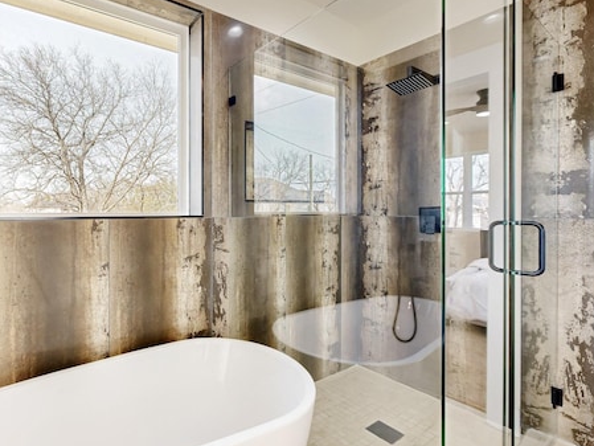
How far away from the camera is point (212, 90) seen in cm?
204

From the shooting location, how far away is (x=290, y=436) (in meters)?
1.14

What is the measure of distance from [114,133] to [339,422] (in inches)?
77.4

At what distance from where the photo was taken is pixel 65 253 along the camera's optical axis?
1545 millimetres

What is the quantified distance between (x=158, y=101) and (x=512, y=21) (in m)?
1.91

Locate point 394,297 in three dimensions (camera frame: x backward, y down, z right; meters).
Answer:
(-2.40, 0.48, 0.62)

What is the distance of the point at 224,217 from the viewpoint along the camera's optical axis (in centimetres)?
213

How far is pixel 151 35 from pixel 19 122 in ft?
2.90

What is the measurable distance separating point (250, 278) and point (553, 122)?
1841 mm

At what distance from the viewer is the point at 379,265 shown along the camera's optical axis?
2.43m

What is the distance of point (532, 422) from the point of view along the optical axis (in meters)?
1.94

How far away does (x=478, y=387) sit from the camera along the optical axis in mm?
1904

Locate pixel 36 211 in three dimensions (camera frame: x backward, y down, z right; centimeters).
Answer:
(-157, -6, -124)

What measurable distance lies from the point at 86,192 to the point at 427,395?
6.82 feet

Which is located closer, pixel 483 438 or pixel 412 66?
pixel 483 438

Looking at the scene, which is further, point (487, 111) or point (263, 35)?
point (263, 35)

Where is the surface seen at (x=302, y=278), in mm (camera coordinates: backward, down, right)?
(-2375, 365, 21)

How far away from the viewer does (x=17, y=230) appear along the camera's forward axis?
1.42m

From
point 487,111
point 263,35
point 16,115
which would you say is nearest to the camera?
point 16,115

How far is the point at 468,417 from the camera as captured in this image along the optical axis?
179 centimetres

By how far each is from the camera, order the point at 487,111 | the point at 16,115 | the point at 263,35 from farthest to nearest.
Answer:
the point at 263,35 > the point at 487,111 > the point at 16,115

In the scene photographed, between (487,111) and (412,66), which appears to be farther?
(412,66)

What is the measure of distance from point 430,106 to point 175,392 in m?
2.05
